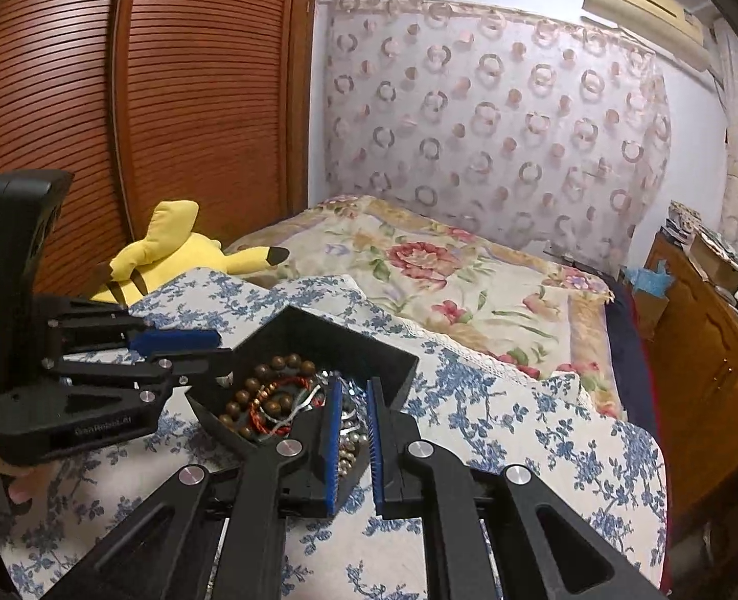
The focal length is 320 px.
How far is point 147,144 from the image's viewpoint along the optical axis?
63.4 cm

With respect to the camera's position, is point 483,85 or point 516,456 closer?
point 516,456

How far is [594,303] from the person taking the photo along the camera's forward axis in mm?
945

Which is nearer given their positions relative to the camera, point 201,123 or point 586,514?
point 586,514

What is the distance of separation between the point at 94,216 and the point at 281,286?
22.90 inches

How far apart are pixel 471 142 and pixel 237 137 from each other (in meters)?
1.379

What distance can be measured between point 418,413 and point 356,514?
10.6 centimetres

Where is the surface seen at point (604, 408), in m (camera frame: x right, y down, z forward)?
(0.574, 0.254, 0.568)

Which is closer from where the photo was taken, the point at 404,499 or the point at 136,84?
the point at 404,499

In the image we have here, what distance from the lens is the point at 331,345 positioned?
269mm

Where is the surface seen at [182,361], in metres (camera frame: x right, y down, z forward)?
(-0.098, 0.032, 0.143)

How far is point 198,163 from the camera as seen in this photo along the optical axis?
0.834 m

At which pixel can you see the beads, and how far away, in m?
(254,389), 0.244 m

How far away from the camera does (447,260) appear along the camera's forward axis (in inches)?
43.69

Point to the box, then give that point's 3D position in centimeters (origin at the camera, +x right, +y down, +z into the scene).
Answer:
(356, 343), at (-1.0, 3.5, 25.8)

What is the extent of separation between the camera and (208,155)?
2.824 ft

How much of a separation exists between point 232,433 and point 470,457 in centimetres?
18.2

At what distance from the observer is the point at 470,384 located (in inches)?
11.36

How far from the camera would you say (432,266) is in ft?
3.489
